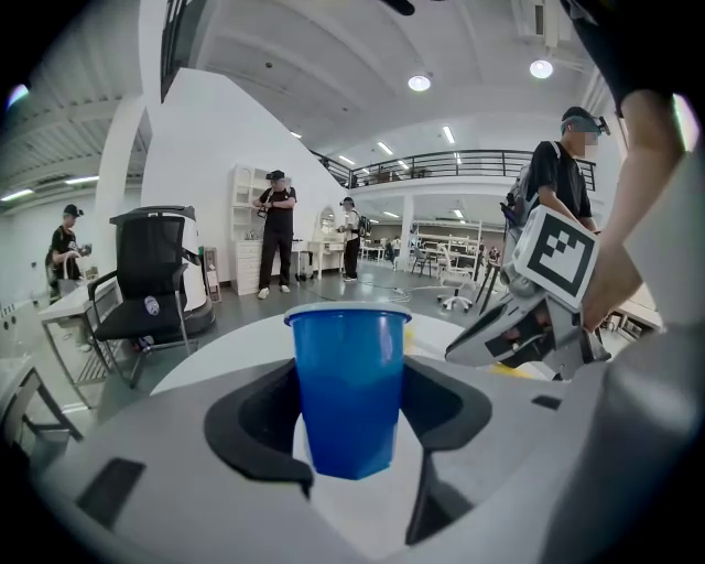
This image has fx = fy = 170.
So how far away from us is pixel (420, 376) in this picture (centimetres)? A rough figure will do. 7 cm
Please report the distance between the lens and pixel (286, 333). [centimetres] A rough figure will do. 25 cm
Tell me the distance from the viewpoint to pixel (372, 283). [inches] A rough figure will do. 125 in
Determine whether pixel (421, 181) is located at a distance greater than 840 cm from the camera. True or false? false
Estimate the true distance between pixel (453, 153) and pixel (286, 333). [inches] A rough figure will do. 217 in
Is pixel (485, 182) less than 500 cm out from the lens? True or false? true
